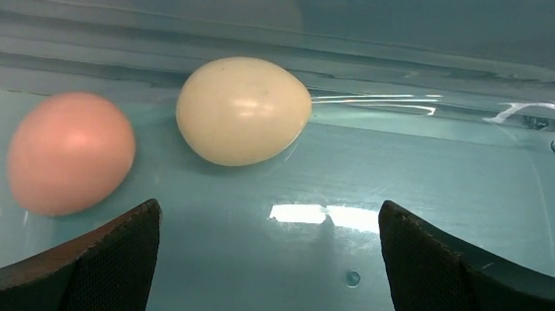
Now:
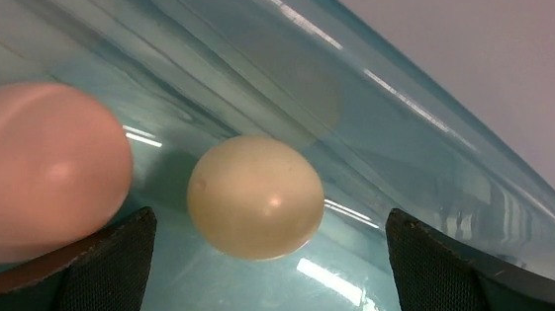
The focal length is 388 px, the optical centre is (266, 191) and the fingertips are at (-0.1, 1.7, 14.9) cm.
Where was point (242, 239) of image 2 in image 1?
[232, 150]
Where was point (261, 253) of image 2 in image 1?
[256, 156]
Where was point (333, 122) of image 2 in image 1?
[299, 23]
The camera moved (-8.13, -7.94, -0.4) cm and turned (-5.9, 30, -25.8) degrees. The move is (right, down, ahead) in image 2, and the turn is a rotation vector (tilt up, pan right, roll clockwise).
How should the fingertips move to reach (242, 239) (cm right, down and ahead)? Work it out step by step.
In image 1: (232, 150)
Lens distortion: small
Without the rotation = (232, 150) rotated by (5.9, -30, 25.8) degrees = (39, 32)
Shift in y = 32 − 239 = -207 px
Pixels from centre = 32 − 191 = -159 px
Depth = (focal length × move down − pixels from centre × move ahead) / shift = (388 × (-7.94) − (-159) × (-0.4)) / (-207) = (-3080.72 − 63.6) / (-207) = -3144.32 / (-207) = 15.2 cm
Right of the camera = (x − centre x) × depth / focal length = (242 − 266) × 15.2 / 388 = -0.9 cm
Down from the camera = (y − centre y) × depth / focal length = (239 − 191) × 15.2 / 388 = 1.9 cm
From the fingertips = (right, down, depth) − fingertips = (-0.9, 1.9, 15.2) − (-0.1, 1.7, 14.9) = (-0.8, 0.2, 0.3) cm
Between the fingers? yes
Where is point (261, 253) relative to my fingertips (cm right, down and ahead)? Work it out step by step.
In image 1: (256, 156)
Lens distortion: small
Without the rotation = (256, 156) rotated by (5.9, -30, 25.8) degrees = (66, 55)
Shift in y = 55 − 253 = -198 px
Pixels from centre = 55 − 191 = -136 px
Depth = (focal length × move down − pixels from centre × move ahead) / shift = (388 × (-7.94) − (-136) × (-0.4)) / (-198) = (-3080.72 − 54.4) / (-198) = -3135.12 / (-198) = 15.8 cm
Right of the camera = (x − centre x) × depth / focal length = (261 − 266) × 15.8 / 388 = -0.2 cm
Down from the camera = (y − centre y) × depth / focal length = (253 − 191) × 15.8 / 388 = 2.5 cm
From the fingertips = (right, down, depth) − fingertips = (-0.2, 2.5, 15.8) − (-0.1, 1.7, 14.9) = (-0.1, 0.8, 0.9) cm
Between the fingers? maybe
